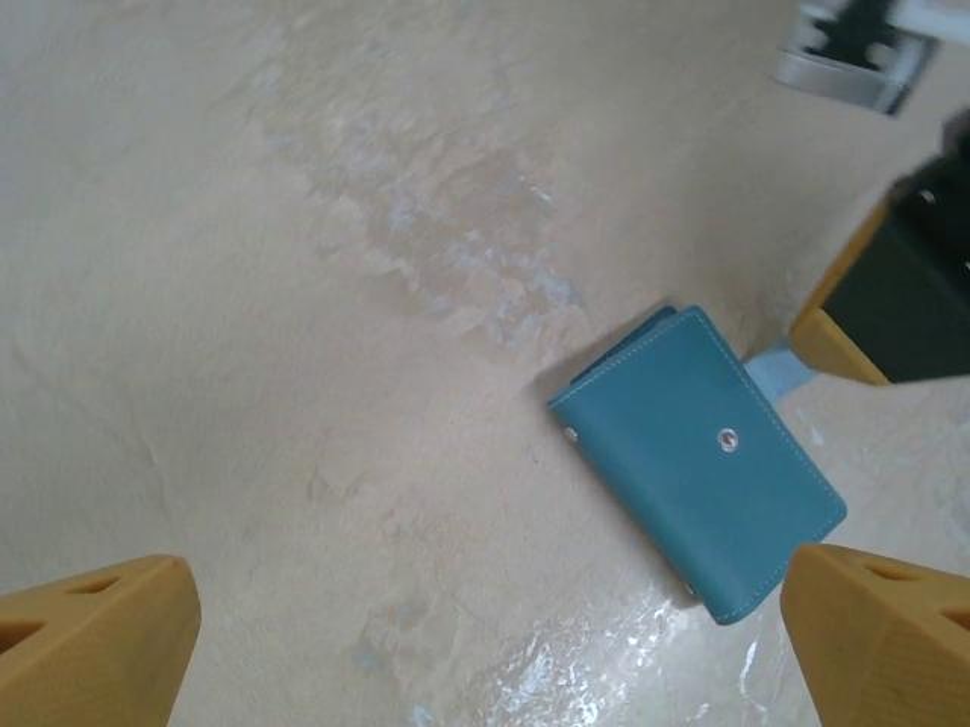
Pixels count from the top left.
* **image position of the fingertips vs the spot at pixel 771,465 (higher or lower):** lower
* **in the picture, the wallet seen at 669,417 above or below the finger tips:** above
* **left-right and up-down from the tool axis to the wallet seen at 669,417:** right 7.2 cm and down 4.9 cm
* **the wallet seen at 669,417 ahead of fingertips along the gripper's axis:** 12.8 cm
